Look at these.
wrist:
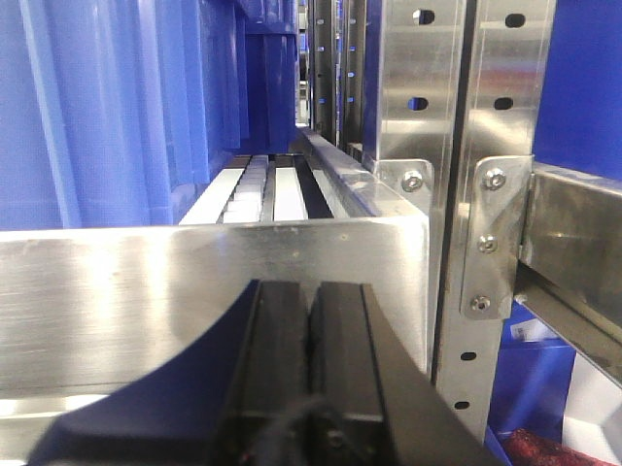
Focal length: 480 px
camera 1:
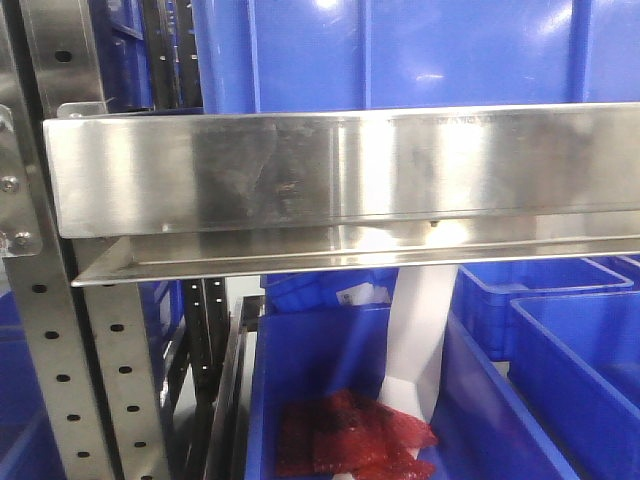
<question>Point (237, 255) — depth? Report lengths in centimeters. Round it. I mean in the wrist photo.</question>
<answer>16</answer>
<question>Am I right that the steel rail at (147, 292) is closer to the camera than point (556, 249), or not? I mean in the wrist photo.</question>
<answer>yes</answer>
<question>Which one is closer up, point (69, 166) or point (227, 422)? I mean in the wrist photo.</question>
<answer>point (227, 422)</answer>
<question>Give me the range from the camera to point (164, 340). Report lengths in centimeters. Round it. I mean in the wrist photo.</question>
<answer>18</answer>
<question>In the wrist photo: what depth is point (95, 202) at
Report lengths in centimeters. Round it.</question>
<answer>19</answer>
